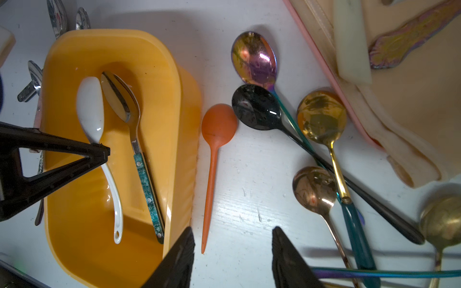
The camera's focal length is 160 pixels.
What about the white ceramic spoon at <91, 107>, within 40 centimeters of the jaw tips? Yes.
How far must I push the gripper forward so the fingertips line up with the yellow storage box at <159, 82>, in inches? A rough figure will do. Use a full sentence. Depth-wise, along the approach, the yellow storage box at <159, 82> lies in front of the fingers by 6 inches.
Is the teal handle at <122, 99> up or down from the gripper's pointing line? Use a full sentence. For pointing at the teal handle at <122, 99>, the required vertical shift in the end effector's frame is up.
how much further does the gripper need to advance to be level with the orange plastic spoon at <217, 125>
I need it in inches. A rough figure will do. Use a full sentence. Projected onto the approach axis, the distance from the fingertips to the orange plastic spoon at <217, 125> comes to 4 inches.
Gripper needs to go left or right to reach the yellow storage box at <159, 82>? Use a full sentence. For alignment with the yellow storage box at <159, 82>, the direction of travel is left.
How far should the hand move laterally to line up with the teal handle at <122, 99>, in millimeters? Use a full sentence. The off-center distance of the teal handle at <122, 99> from the gripper centerline is 132 millimeters left.
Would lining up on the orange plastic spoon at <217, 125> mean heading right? No.
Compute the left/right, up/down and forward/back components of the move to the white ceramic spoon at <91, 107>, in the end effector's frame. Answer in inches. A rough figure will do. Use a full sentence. In the end effector's own frame, reaching the white ceramic spoon at <91, 107> takes a move of 5 inches left, 2 inches up and 3 inches forward.
